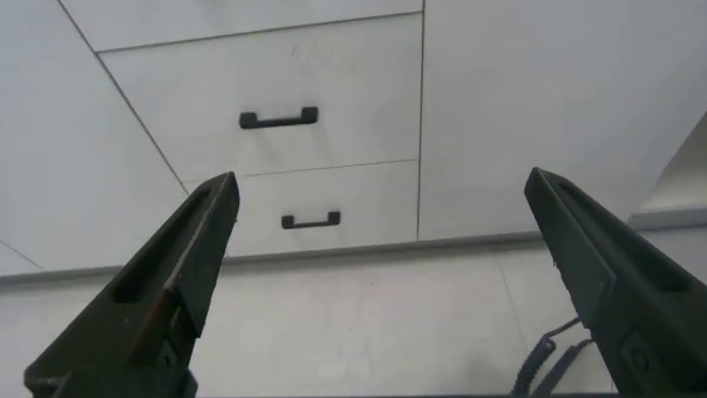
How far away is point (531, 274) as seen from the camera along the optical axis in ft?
2.589

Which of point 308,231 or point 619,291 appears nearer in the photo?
point 619,291

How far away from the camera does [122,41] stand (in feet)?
1.419

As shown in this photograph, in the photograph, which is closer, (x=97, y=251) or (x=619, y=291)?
(x=619, y=291)

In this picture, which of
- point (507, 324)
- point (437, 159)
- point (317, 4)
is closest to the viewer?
point (317, 4)

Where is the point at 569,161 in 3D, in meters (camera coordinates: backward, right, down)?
(-0.595, 0.337, -0.059)

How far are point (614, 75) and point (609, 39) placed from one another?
0.190ft

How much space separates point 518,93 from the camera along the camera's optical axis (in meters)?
0.496

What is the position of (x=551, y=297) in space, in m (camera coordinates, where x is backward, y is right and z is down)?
(-0.756, 0.394, 0.196)

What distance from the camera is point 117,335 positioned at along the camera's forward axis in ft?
0.238

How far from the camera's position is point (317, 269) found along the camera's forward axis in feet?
2.766

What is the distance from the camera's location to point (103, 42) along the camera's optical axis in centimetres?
43.3

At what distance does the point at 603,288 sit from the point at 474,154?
0.511 m

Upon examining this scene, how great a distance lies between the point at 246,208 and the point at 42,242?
15.90 inches

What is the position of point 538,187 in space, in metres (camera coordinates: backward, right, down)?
(-0.122, 0.059, -0.004)

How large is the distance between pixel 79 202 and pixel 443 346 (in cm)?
68.4

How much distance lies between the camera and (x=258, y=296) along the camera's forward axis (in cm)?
81.6

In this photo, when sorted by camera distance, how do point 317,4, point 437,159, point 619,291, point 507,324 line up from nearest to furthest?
point 619,291 < point 317,4 < point 437,159 < point 507,324

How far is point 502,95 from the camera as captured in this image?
0.498 m

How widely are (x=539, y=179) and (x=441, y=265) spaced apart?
72.8cm

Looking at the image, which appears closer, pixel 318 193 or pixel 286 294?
pixel 318 193

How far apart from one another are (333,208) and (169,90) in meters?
0.305

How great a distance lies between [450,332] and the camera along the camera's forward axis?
73.5 cm
